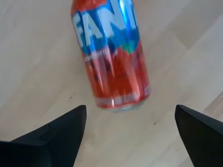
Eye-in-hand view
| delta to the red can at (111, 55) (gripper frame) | 0.01 metres left, 0.03 metres up, 0.04 metres forward. |
